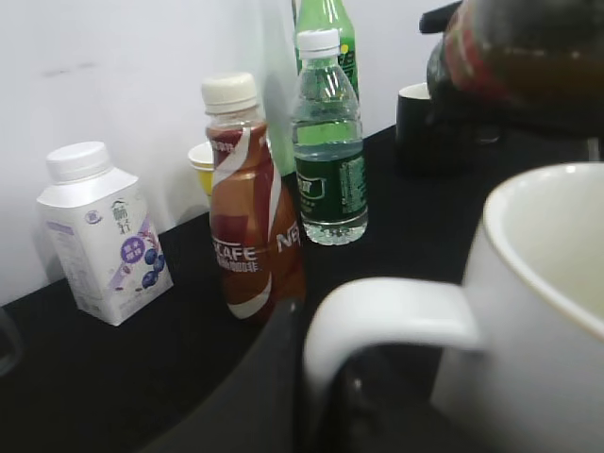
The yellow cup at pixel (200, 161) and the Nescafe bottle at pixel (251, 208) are 12.9 centimeters apart.
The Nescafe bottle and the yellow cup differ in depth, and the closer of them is the Nescafe bottle.
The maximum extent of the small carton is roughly 12.7 centimeters.
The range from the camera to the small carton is 31.4 centimeters.
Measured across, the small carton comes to 7.0 centimeters.
